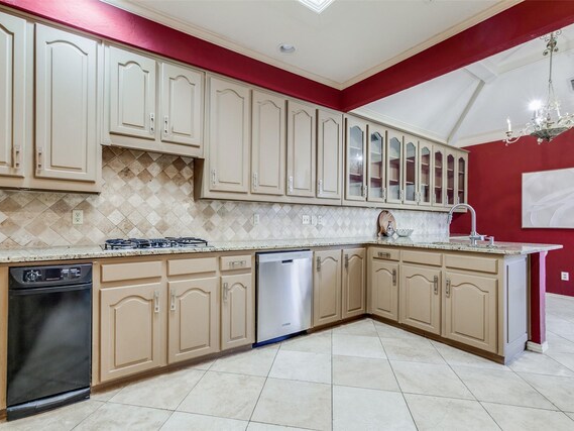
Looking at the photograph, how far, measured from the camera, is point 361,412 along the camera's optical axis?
1712 mm

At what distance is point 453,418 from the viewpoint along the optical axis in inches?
65.6

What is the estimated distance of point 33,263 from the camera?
1.65 m

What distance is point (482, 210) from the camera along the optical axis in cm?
514

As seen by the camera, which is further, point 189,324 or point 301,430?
point 189,324

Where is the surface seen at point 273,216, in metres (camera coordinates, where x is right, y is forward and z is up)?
(-0.15, 3.29, -0.01)

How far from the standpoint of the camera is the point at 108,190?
236 cm

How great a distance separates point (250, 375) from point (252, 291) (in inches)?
25.2

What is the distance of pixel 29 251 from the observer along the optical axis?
1847 millimetres

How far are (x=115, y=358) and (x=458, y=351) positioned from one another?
2668mm

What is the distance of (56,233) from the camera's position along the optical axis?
2157 millimetres

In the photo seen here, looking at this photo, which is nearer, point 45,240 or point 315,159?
point 45,240

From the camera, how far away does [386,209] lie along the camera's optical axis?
14.4ft

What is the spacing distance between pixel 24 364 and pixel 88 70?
189 cm

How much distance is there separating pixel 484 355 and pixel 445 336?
1.03 feet

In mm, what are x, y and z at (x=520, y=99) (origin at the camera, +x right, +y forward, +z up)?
(3419, 4370, 1703)

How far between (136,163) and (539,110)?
4123 millimetres

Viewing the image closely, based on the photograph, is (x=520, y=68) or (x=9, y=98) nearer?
(x=9, y=98)

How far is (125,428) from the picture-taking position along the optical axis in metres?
1.55

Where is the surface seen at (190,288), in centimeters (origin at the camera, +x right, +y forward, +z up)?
(-72, 217, -54)

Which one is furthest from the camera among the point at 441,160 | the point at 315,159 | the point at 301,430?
the point at 441,160

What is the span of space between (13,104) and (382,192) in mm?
3669

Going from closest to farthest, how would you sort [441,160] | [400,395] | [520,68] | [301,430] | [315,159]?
1. [301,430]
2. [400,395]
3. [315,159]
4. [520,68]
5. [441,160]
